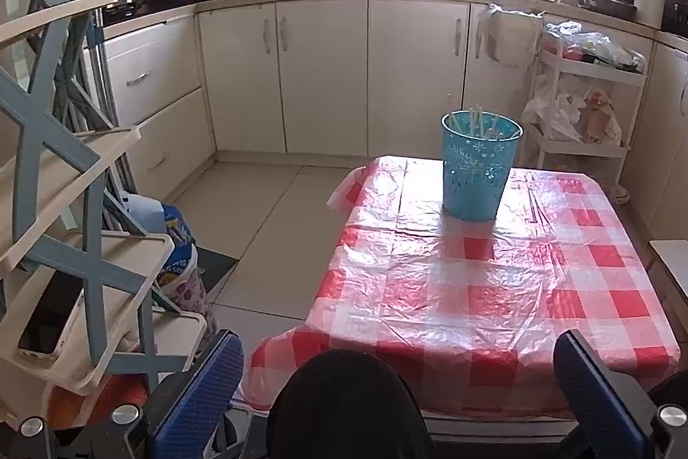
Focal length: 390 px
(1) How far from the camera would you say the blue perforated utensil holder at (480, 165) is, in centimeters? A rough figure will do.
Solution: Relative to the camera, the blue perforated utensil holder at (480, 165) sits at a depth of 59 centimeters.
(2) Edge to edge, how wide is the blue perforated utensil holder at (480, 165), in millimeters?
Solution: The breadth of the blue perforated utensil holder at (480, 165) is about 115 millimeters.
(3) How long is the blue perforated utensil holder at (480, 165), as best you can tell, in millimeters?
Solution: The longest side of the blue perforated utensil holder at (480, 165) is approximately 199 millimeters.
